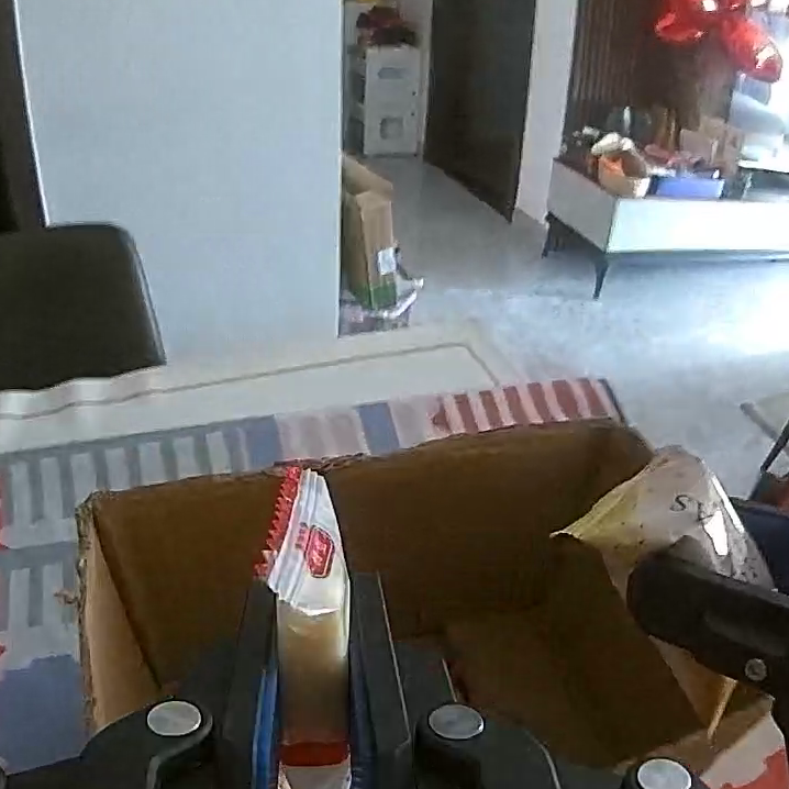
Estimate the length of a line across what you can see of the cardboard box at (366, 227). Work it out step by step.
Physical size ≈ 32.6 cm
Endpoints: (364, 165), (370, 307)
Apparent size = √((370 - 364)² + (307 - 165)²) = 142 px
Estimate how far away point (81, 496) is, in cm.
44.8
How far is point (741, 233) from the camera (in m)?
2.154
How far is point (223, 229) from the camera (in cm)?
131.1
